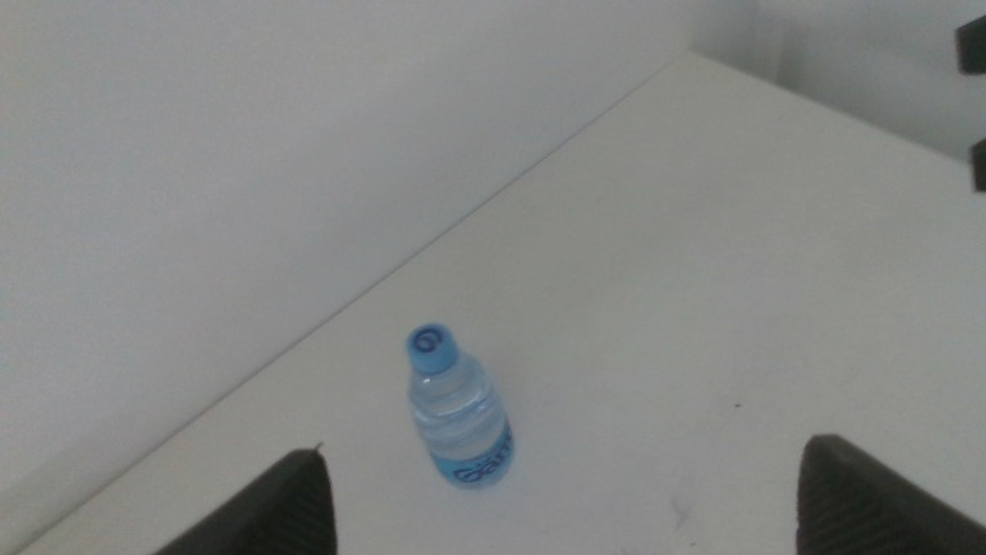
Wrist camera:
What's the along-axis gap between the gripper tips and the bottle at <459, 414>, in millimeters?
355 mm.
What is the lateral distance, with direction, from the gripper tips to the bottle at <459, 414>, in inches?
2.3 in to the left.
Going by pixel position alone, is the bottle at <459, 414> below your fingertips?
No.
